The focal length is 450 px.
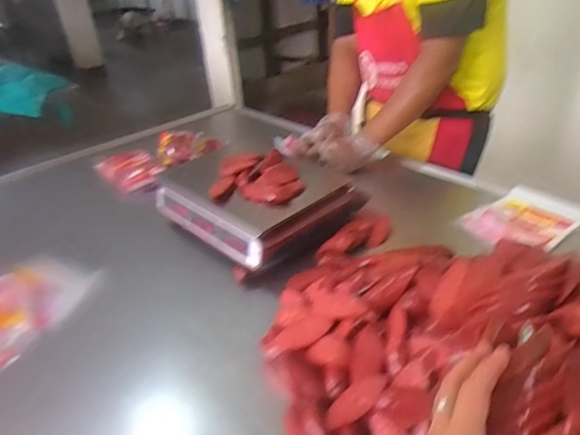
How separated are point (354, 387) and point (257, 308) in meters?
0.449

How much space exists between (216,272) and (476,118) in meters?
0.871

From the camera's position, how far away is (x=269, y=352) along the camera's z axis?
25.06 inches

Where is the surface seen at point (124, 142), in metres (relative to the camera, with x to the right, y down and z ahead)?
(-0.573, -0.257, 1.566)

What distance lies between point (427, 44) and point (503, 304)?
80.7cm

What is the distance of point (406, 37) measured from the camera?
1.196 meters

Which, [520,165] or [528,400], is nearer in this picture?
[528,400]

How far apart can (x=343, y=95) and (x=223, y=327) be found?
820mm

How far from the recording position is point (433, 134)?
4.172ft

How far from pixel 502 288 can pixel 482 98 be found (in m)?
0.870

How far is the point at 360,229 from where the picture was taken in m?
0.894

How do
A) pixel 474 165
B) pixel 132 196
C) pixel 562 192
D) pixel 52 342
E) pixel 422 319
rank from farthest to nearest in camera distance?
pixel 562 192 > pixel 474 165 > pixel 132 196 > pixel 52 342 > pixel 422 319

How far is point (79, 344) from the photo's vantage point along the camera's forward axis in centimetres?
76.4

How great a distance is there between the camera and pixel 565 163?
6.773 ft

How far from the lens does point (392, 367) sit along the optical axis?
0.545 meters

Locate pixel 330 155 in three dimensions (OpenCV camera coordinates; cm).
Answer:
(10.5, -15.9, 117.9)

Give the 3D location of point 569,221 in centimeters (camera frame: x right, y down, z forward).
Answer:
(56.5, 0.8, 92.5)

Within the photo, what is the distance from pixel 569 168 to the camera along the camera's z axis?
205.9cm

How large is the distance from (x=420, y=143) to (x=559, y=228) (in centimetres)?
46.8

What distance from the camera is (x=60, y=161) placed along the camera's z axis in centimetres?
141.2

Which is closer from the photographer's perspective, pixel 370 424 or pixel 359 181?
pixel 370 424

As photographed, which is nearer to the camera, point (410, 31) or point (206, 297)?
point (206, 297)

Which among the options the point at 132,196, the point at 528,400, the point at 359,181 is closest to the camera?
the point at 528,400
